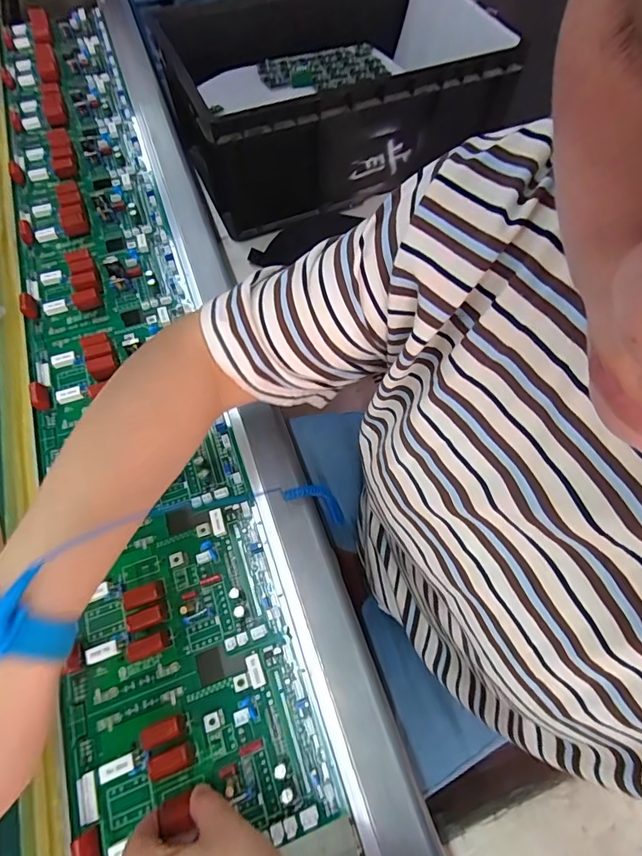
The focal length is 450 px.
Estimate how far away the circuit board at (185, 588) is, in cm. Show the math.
Endpoints: (281, 490), (65, 709)
Real size ~ 25.0 cm
Apparent size = sqrt((281 - 65)**2 + (709 - 490)**2) = 308 px
Distance = focal length * real size / apparent size = 450 * 25.0 / 308 = 36.5 cm
